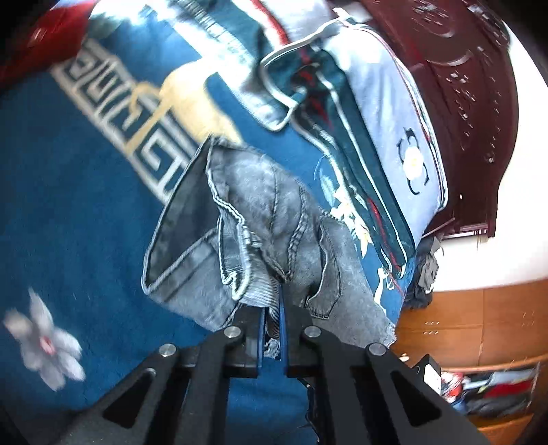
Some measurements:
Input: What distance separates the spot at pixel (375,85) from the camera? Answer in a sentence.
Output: The depth of the spot at pixel (375,85) is 299 millimeters.
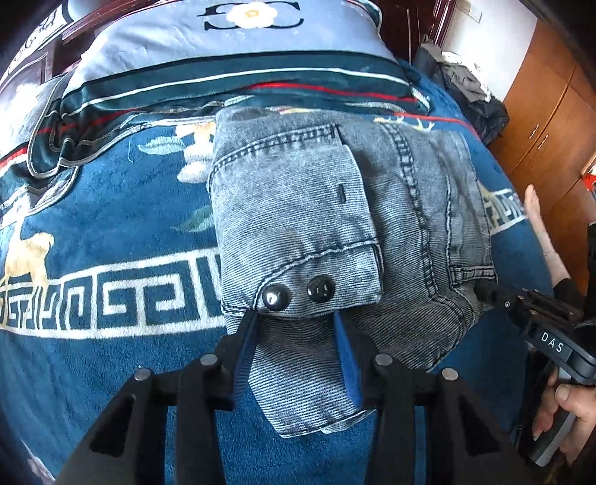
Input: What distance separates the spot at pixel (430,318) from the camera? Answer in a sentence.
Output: The depth of the spot at pixel (430,318) is 110 millimeters.
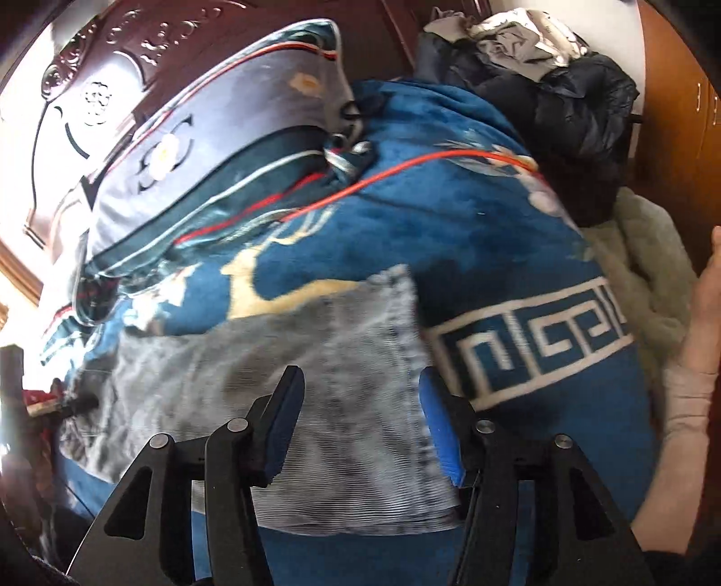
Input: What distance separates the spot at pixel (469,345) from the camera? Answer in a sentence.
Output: The depth of the spot at pixel (469,345) is 157 millimeters.
